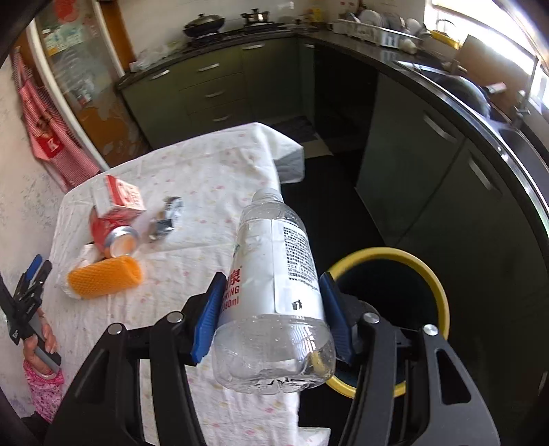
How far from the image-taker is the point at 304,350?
2.83 inches

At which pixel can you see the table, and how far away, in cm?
(206, 178), 35.2 cm

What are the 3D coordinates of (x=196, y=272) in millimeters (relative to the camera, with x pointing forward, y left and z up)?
(264, 101, -63)

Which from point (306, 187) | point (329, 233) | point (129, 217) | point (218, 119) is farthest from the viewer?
point (218, 119)

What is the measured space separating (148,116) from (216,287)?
165.5 cm

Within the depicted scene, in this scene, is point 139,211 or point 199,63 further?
point 199,63

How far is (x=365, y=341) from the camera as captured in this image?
67 mm

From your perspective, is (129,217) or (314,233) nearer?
(129,217)

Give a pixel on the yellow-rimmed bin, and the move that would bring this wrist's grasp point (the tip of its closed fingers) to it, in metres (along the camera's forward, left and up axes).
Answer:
[437, 285], offset (0.118, -0.262, -0.058)

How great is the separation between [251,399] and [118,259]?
242mm

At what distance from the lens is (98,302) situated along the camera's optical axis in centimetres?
24.9

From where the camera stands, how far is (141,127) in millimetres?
1268

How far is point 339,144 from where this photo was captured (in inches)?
43.43

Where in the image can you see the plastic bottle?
(275, 274)

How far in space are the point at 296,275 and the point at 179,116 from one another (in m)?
1.628

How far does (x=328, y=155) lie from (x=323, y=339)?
137.4 cm

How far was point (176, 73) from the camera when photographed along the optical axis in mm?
1024

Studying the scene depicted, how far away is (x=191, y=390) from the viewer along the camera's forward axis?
0.182 m

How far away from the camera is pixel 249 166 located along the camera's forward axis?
0.346 m

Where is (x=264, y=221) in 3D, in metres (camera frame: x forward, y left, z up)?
(0.124, 0.004, 0.002)
